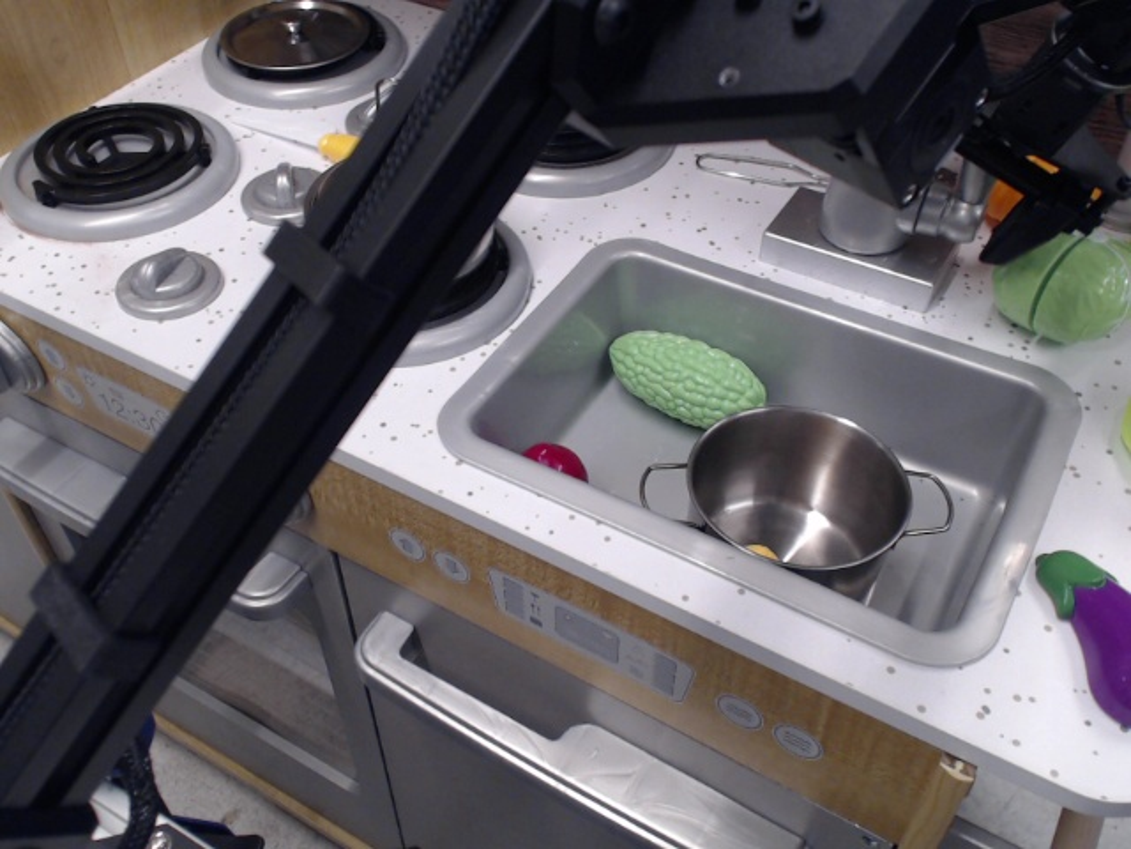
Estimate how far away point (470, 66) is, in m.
0.178
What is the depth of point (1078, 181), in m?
0.466
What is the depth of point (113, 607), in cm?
18.4
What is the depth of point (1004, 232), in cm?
50.7
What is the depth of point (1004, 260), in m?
0.499
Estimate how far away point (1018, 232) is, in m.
0.483
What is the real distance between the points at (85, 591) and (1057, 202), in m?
0.426
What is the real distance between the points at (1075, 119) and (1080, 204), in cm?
4.4
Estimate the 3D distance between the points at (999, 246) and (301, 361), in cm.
41.0
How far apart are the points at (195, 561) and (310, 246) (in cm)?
5.8
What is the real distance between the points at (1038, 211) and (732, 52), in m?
0.346
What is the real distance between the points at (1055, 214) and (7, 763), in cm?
44.4
